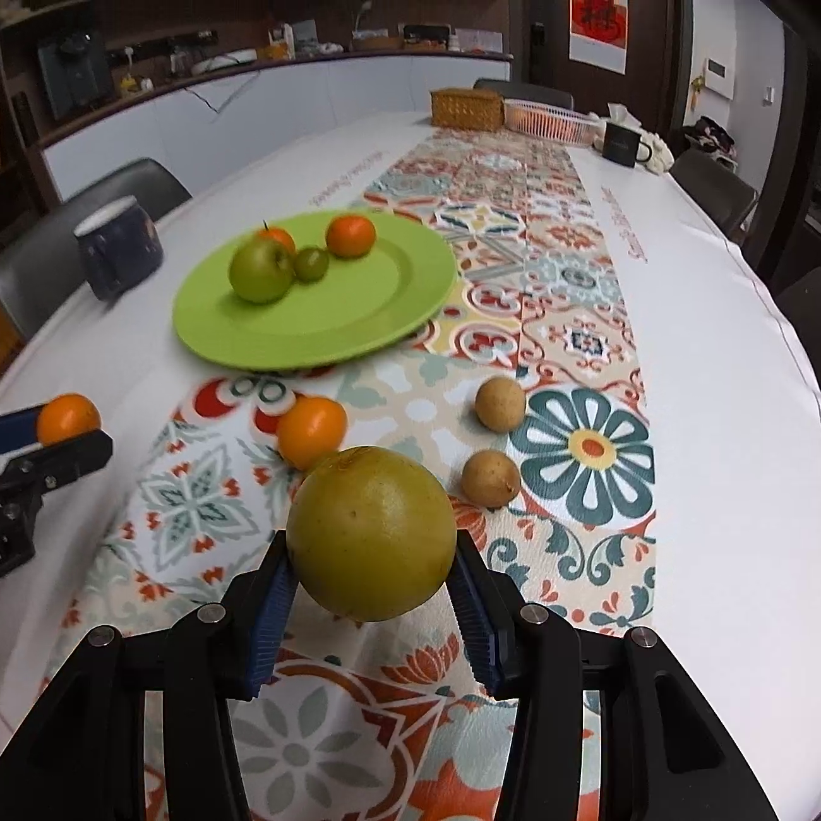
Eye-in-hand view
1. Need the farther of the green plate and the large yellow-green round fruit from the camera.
The farther one is the green plate.
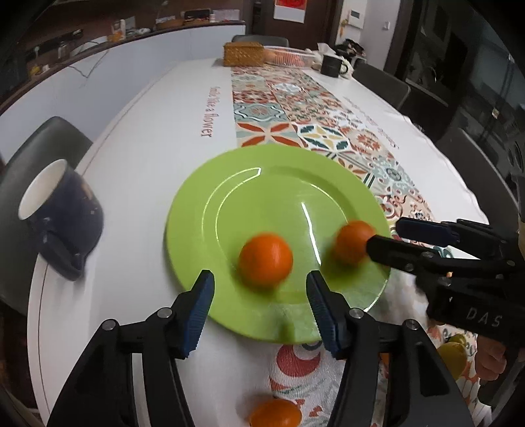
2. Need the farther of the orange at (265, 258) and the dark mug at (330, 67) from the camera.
The farther one is the dark mug.
